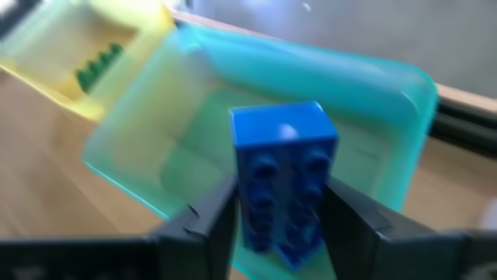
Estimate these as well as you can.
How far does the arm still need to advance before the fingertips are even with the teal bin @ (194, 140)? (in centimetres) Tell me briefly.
The approach depth from the fingertips to the teal bin @ (194, 140) is about 12.3 centimetres.
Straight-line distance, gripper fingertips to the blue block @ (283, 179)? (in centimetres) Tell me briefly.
From the fingertips, the distance to the blue block @ (283, 179) comes to 2.6 centimetres.
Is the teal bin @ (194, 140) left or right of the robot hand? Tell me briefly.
Aligning the TCP with the teal bin @ (194, 140) requires a shift to the left.
